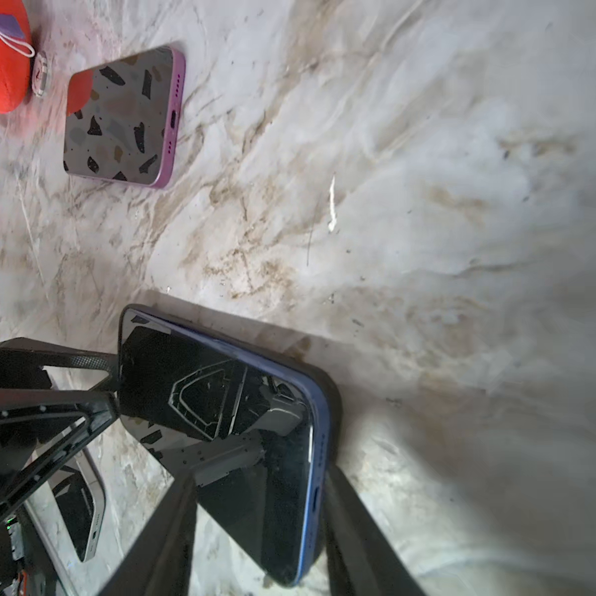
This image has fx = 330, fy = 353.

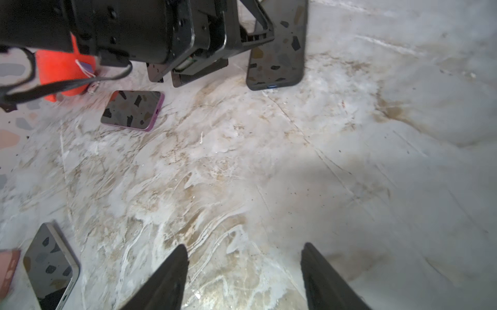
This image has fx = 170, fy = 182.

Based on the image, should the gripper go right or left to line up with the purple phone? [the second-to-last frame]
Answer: left
